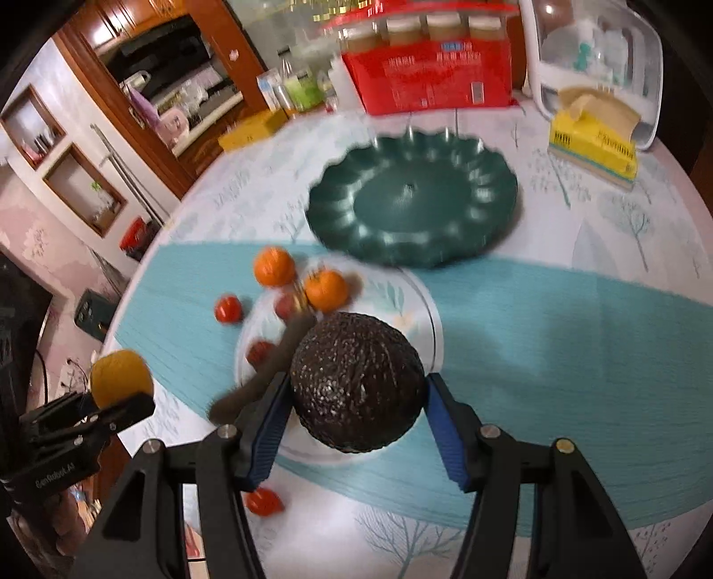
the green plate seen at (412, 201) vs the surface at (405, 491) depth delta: 0.12 m
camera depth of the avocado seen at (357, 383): 0.09 m
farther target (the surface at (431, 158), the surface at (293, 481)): The surface at (431, 158)
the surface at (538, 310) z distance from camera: 0.19 m
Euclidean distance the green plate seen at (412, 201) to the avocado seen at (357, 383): 0.24 m
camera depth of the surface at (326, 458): 0.19 m
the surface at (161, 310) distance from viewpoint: 0.35 m
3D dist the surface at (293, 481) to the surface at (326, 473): 0.03 m
